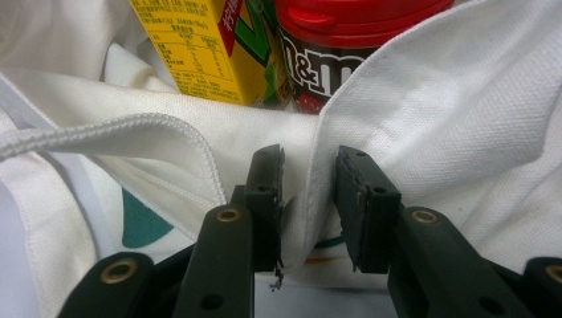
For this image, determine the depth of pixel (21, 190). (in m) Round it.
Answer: 0.16
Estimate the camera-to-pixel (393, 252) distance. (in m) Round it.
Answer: 0.07
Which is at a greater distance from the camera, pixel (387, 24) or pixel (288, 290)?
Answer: pixel (288, 290)
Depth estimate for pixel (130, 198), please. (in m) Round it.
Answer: 0.15
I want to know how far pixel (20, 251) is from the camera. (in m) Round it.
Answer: 0.14
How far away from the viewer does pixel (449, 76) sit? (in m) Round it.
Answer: 0.08
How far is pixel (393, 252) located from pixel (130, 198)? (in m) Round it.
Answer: 0.13
